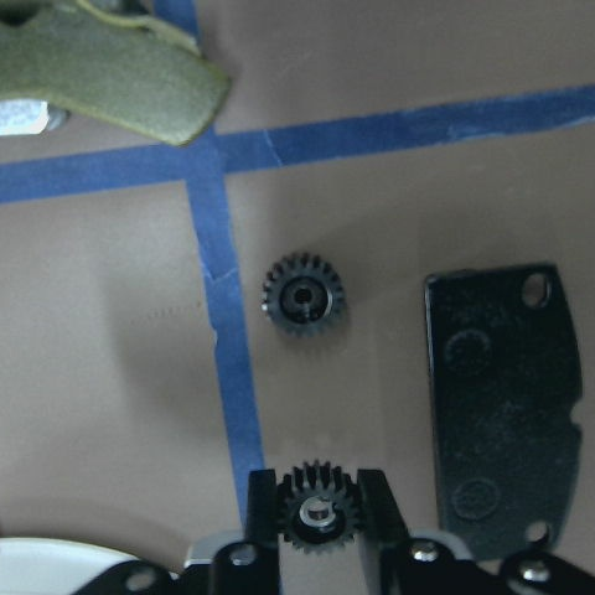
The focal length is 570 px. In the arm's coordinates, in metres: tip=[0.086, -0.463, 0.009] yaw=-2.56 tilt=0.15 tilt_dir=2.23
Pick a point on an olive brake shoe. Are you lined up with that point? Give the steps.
Olive brake shoe: pixel (58, 62)
Spot straight below the gripper: (315, 505)
Offset right in the picture ≈ -0.055 m
Offset up in the picture ≈ 0.114 m
Picture right, in the arm's axes = (cos(yaw), sin(yaw)) = (cos(-2.56), sin(-2.56)) = (-0.836, -0.549)
Picture up, in the arm's axes = (-sin(yaw), cos(yaw)) = (0.549, -0.836)
Move = offset right × picture right + offset up × picture up = -0.055 × (-0.836, -0.549) + 0.114 × (0.549, -0.836) = (0.109, -0.065) m
Target = tip + move = (0.086, -0.463) + (0.109, -0.065) = (0.195, -0.528) m
Distance to move = √(0.109² + (-0.065)²) = 0.127 m
Lined up (within 0.02 m)? 0.127 ≥ 0.02, so no
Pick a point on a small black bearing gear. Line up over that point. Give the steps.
Small black bearing gear: pixel (314, 524)
Spot straight below the gripper: (315, 505)
Offset right in the picture ≈ -0.002 m
Offset up in the picture ≈ 0.004 m
Picture right, in the arm's axes = (cos(yaw), sin(yaw)) = (cos(-2.56), sin(-2.56)) = (-0.836, -0.549)
Picture up, in the arm's axes = (-sin(yaw), cos(yaw)) = (0.549, -0.836)
Move = offset right × picture right + offset up × picture up = -0.002 × (-0.836, -0.549) + 0.004 × (0.549, -0.836) = (0.004, -0.002) m
Target = tip + move = (0.086, -0.463) + (0.004, -0.002) = (0.090, -0.465) m
Distance to move = √(0.004² + (-0.002)²) = 0.004 m
Already lined up (within 0.02 m)? 0.004 < 0.02, so yes
